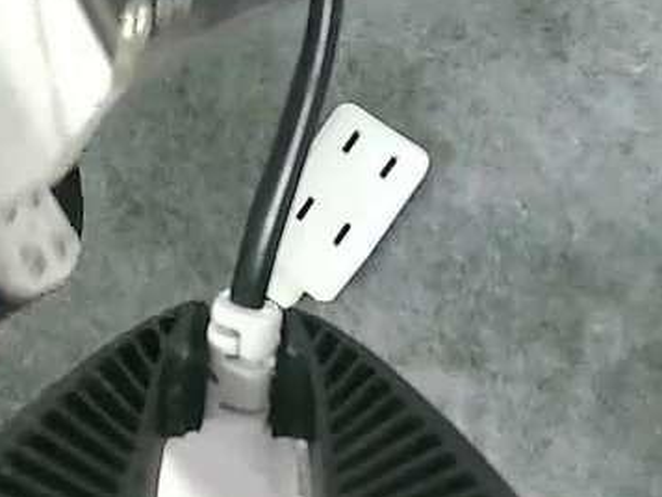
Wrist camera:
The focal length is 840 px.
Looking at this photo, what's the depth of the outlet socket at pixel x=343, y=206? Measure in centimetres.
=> 25
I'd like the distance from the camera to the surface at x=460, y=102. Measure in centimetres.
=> 25
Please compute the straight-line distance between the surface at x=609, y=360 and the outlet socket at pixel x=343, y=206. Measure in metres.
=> 0.09
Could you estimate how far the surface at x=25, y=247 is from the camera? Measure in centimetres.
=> 15
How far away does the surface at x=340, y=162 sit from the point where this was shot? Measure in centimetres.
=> 25
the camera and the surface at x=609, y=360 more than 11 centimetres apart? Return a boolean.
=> true
